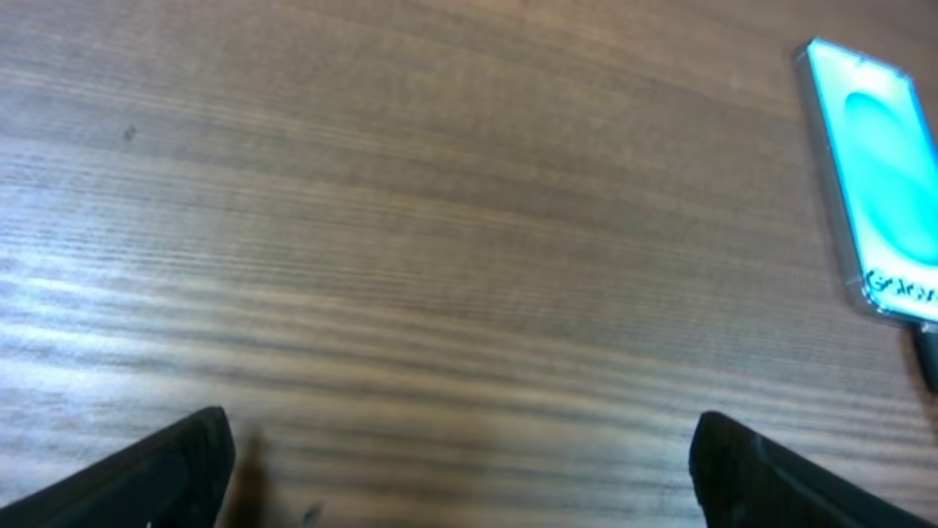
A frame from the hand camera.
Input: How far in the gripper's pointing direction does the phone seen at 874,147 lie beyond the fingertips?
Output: It's 0.150 m.
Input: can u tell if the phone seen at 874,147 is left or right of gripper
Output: Right, I think.
